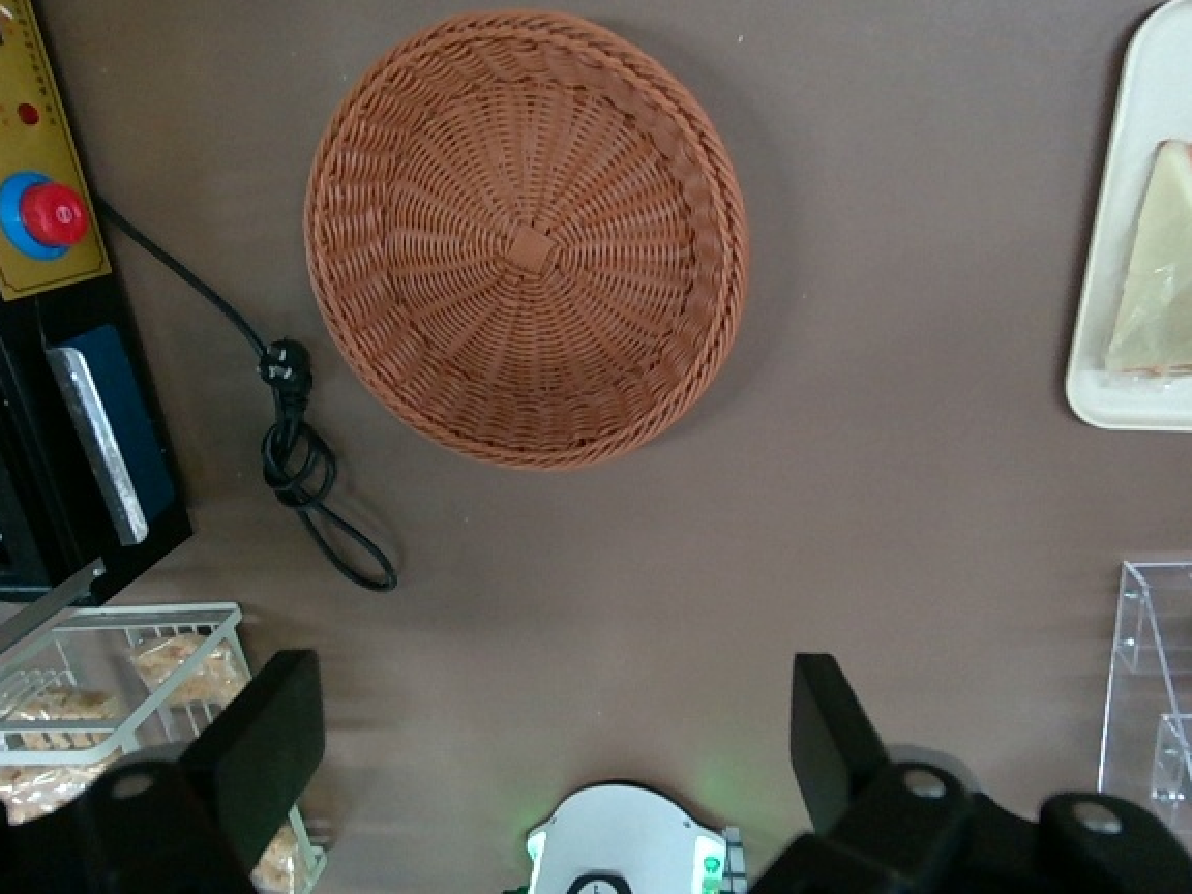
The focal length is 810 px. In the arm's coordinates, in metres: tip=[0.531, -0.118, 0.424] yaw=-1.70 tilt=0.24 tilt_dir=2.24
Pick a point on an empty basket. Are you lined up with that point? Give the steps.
Empty basket: at (528, 236)
Where the gripper would land: (698, 293)
Gap right in the image ≈ -0.115 m
Gap up in the image ≈ 0.034 m
Image right, in the arm's axes = (cos(yaw), sin(yaw)) = (cos(-1.70), sin(-1.70)) = (-0.129, -0.992)
Image up, in the arm's axes = (-sin(yaw), cos(yaw)) = (0.992, -0.129)
Move = gap right × image right + gap up × image up = -0.115 × (-0.129, -0.992) + 0.034 × (0.992, -0.129) = (0.049, 0.110) m
Goal = tip + move = (0.531, -0.118) + (0.049, 0.110) = (0.580, -0.008) m
Distance to move = √(0.049² + 0.110²) = 0.120 m
Lined up (within 0.02 m)? 0.120 ≥ 0.02, so no
